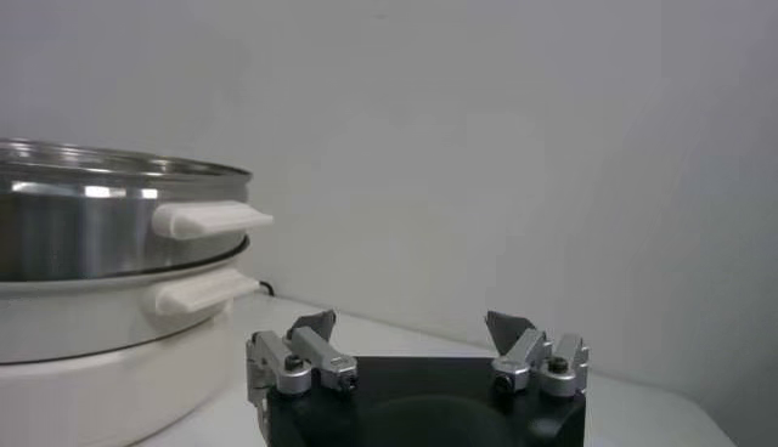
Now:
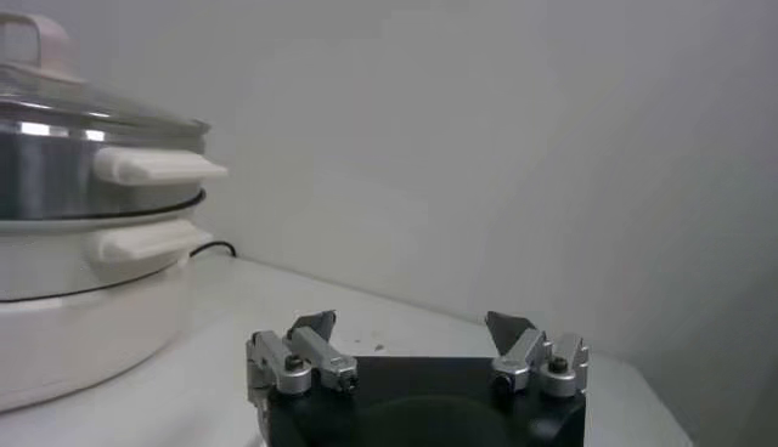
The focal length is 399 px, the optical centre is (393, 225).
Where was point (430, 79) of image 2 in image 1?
[461, 111]
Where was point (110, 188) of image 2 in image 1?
[165, 244]
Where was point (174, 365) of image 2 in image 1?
[223, 413]
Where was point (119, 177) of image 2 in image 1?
[175, 233]
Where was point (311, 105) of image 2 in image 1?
[343, 143]
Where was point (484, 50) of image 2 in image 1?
[513, 79]
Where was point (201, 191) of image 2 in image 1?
[245, 237]
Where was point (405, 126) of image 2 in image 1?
[437, 159]
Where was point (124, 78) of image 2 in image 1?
[165, 129]
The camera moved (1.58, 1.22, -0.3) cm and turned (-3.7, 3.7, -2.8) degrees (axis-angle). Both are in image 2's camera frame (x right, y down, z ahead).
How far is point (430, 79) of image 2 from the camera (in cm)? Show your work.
Same point in image 1: (461, 111)
Lens distortion: small
Corrected for the turn = (461, 111) rotated by (3.7, -3.7, 2.8) degrees = (442, 87)
Parallax in x = 442 - 430 = 12 px
Pixels from centre = 442 - 393 = 49 px
Depth = (focal length * move right - pixels from centre * move ahead) / parallax = (399 * 1.58 - 49 * (-0.3)) / 12 = (630.42 - (-14.7)) / 12 = 645.12 / 12 = 53.8 cm
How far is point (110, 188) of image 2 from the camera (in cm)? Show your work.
Same point in image 1: (165, 244)
Lens distortion: small
Corrected for the turn = (165, 244) rotated by (3.7, -3.7, 2.8) degrees = (129, 206)
Parallax in x = 129 - 110 = 19 px
Pixels from centre = 129 - 393 = -264 px
Depth = (focal length * move right - pixels from centre * move ahead) / parallax = (399 * 1.58 - (-264) * (-0.3)) / 19 = (630.42 - 79.2) / 19 = 551.22 / 19 = 29.0 cm
